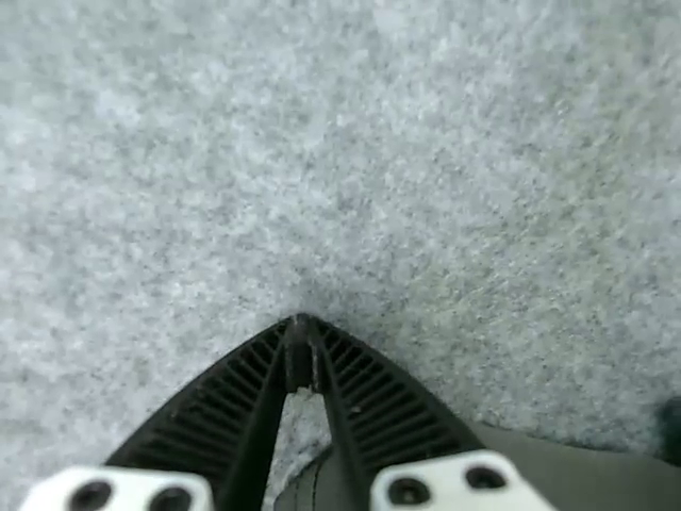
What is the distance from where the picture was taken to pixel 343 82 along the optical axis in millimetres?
147

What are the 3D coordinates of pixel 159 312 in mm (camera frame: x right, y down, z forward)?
(-57, 22, 164)

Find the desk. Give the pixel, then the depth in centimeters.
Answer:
(341, 159), 15.4 centimeters

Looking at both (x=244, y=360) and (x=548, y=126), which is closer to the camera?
(x=244, y=360)

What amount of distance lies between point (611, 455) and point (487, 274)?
0.321 ft

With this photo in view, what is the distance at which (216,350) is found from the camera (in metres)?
0.170

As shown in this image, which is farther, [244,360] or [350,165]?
[350,165]

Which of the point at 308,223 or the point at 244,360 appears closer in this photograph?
the point at 244,360

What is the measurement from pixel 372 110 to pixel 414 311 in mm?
72

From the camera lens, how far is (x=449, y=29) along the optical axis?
14.6 cm

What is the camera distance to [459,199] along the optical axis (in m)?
0.163

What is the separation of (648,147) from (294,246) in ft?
0.410

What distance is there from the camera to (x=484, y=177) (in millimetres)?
161

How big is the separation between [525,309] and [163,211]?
13.2 centimetres

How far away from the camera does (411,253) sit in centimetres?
16.7

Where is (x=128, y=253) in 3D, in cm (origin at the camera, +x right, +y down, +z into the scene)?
(-6.5, 0.2, 15.8)

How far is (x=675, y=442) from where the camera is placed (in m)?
0.204

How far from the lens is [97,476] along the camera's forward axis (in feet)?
0.242
